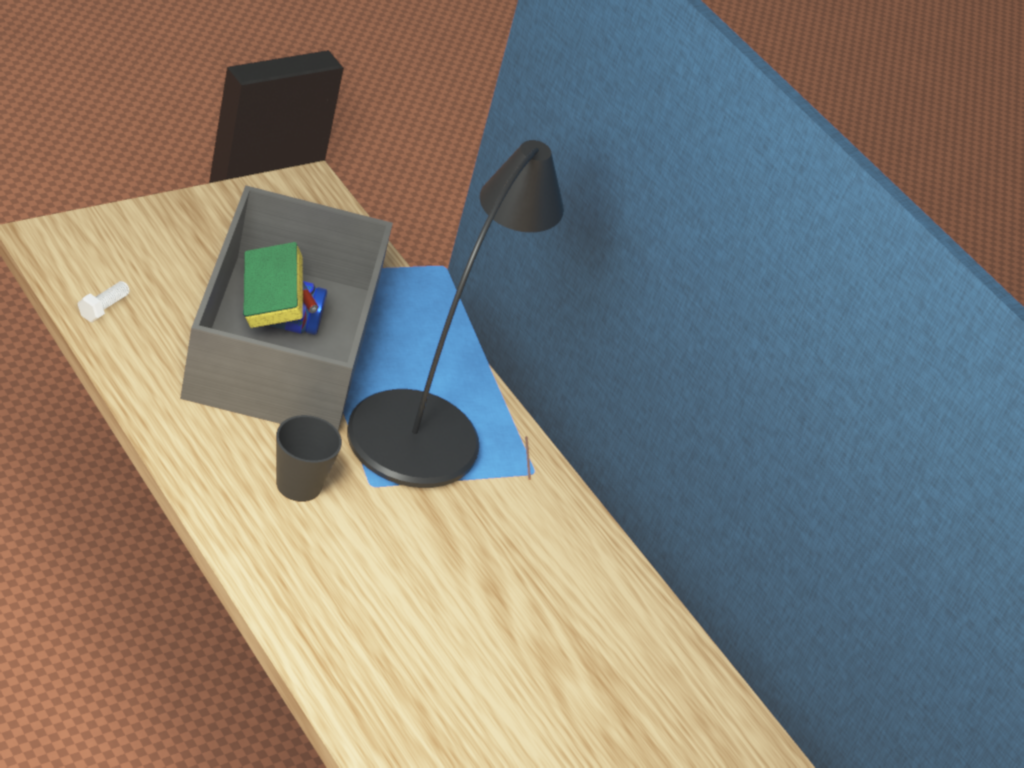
depth of the cup located at (x=305, y=456)
In meters, please.
Close to 2.49 metres.
Measure how far the sponge located at (x=273, y=284) and the battery located at (x=309, y=299) are from each other. In meters, please.
Best guess: 0.05 metres.
How far do you reckon the cup located at (x=305, y=456) is from the bolt located at (x=101, y=301), in meters?
Approximately 0.36 metres.
Tell me: point (x=49, y=725) or the battery located at (x=309, y=299), which is nearer the camera?
The battery located at (x=309, y=299) is nearer the lens.
The sponge located at (x=273, y=284) is how far from the camera, in meters?
Roughly 2.58 metres.
Could you work out the distance between point (x=240, y=211) and point (x=55, y=625), in meters?
Estimated: 0.97 metres.
